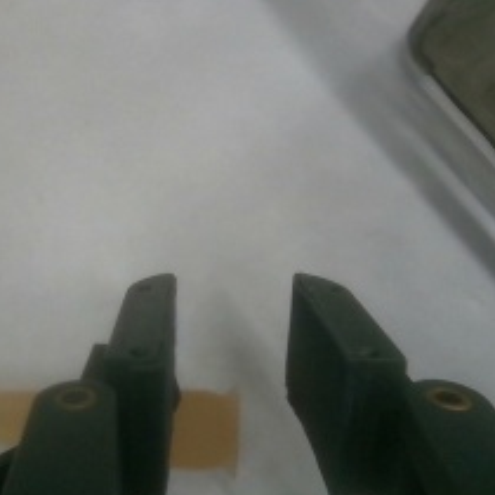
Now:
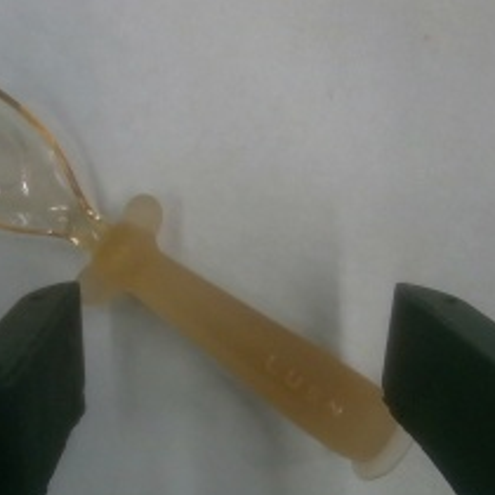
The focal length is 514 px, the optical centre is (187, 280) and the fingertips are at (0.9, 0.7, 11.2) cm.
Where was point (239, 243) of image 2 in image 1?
[34, 345]
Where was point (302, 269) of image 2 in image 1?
[99, 334]
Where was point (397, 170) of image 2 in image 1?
[127, 219]
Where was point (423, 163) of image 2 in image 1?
[143, 202]
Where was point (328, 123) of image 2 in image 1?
[53, 219]
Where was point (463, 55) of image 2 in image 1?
[123, 115]
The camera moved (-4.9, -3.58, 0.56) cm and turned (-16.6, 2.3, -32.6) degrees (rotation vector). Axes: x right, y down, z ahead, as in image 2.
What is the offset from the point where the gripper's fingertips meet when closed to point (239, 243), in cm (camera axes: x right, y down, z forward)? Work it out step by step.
In image 1: (34, 345)
Lens distortion: small
With the camera's turn undone = (34, 345) rotated by (16.6, -2.3, 32.6) degrees = (38, 99)
Disparity in x = 38 - 239 = -201 px
Pixels from centre = 38 - 187 = -149 px
Depth = (focal length * move right - pixels from centre * move ahead) / disparity = (514 * (-4.9) - (-149) * 0.56) / (-201) = (-2518.6 - (-83.44)) / (-201) = -2435.16 / (-201) = 12.1 cm
Right of the camera = (x - centre x) * depth / focal length = (239 - 187) * 12.1 / 514 = 1.2 cm
Down from the camera = (y - centre y) * depth / focal length = (243 - 280) * 12.1 / 514 = -0.9 cm
From the fingertips = (right, down, depth) - fingertips = (1.2, -0.9, 12.1) - (0.9, 0.7, 11.2) = (0.3, -1.6, 0.9) cm
Between the fingers? maybe
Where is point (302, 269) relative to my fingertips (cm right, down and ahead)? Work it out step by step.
In image 1: (99, 334)
Lens distortion: small
With the camera's turn undone = (99, 334) rotated by (16.6, -2.3, 32.6) degrees = (103, 127)
Disparity in x = 103 - 302 = -199 px
Pixels from centre = 103 - 187 = -84 px
Depth = (focal length * move right - pixels from centre * move ahead) / disparity = (514 * (-4.9) - (-84) * 0.56) / (-199) = (-2518.6 - (-47.04)) / (-199) = -2471.56 / (-199) = 12.4 cm
Right of the camera = (x - centre x) * depth / focal length = (302 - 187) * 12.4 / 514 = 2.8 cm
Down from the camera = (y - centre y) * depth / focal length = (269 - 280) * 12.4 / 514 = -0.3 cm
From the fingertips = (right, down, depth) - fingertips = (2.8, -0.3, 12.4) - (0.9, 0.7, 11.2) = (1.9, -1.0, 1.2) cm
Between the fingers? maybe
